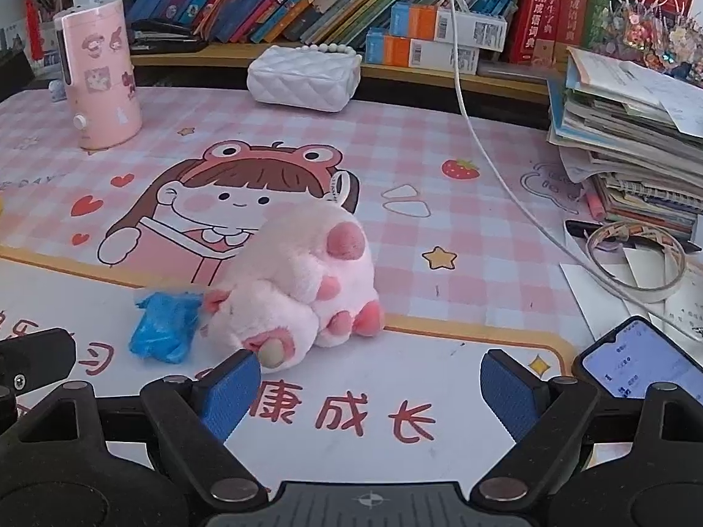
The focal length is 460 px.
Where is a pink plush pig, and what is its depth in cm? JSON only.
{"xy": [298, 288], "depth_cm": 22.5}
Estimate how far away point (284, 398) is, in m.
0.239
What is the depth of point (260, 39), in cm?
61.3
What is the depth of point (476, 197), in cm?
39.8
